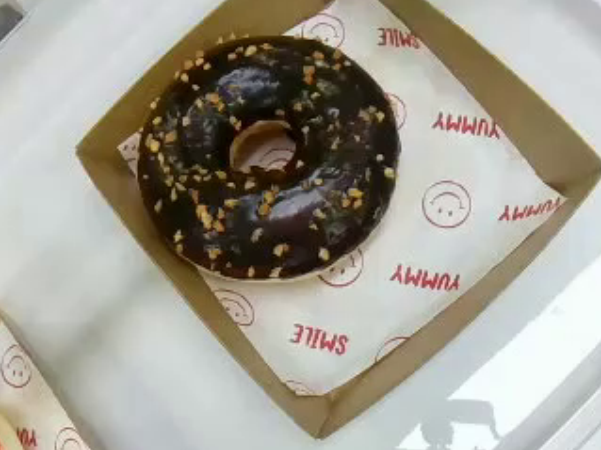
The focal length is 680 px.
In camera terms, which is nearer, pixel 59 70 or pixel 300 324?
pixel 300 324

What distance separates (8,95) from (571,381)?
26.4 cm

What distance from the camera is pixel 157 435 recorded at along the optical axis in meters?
0.239

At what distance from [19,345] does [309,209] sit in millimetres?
130

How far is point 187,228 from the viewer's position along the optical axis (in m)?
0.222

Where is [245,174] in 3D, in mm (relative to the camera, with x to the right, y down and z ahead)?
(-18, -17, 227)

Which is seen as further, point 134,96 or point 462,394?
point 134,96

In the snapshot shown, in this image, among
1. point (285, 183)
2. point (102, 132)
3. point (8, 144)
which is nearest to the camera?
point (285, 183)

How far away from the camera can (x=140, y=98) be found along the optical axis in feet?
0.812

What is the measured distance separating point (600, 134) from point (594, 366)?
83 millimetres

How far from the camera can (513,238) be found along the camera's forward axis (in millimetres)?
230

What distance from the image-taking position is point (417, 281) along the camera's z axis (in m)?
0.237

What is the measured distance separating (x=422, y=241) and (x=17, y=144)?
179 mm

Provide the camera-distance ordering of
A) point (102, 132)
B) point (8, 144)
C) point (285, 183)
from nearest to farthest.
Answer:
point (285, 183) → point (102, 132) → point (8, 144)

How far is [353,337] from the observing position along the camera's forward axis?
235mm

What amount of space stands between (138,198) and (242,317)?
0.185 feet

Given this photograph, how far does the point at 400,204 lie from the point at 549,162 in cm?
5.5

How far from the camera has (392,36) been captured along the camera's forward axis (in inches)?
9.84

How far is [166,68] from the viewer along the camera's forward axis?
0.249 meters

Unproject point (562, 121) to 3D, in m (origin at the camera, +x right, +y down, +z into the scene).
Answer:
(0.088, -0.036, 0.217)

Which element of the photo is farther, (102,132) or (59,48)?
(59,48)

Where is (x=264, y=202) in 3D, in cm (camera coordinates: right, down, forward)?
(-1.1, -0.7, 21.9)

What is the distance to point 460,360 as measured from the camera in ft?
0.746
